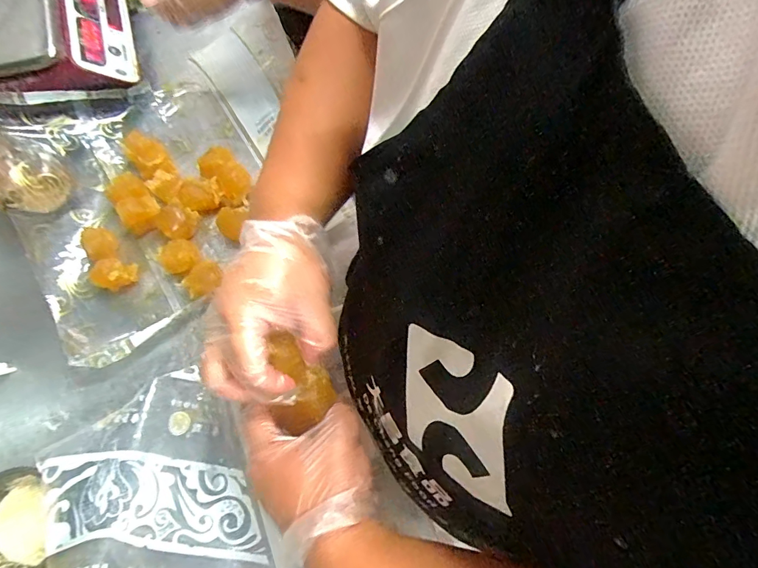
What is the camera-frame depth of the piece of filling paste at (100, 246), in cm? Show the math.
Opposite edges: (80, 244), (119, 244)
Actual size parallel to the image plane ≈ 5.1 cm
Size in pixels = 119 − 80 = 39 px
Focal length ≈ 400 px
Depth = focal length × actual size ÷ size in pixels = 400 × 5.1 ÷ 39 = 52.3 cm
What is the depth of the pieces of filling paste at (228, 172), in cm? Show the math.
Opposite edges: (205, 152), (247, 201)
Actual size parallel to the image plane ≈ 9.1 cm
Size in pixels = √((247 − 205)² + (201 − 152)²) = 65 px
Depth = focal length × actual size ÷ size in pixels = 400 × 9.1 ÷ 65 = 56.0 cm
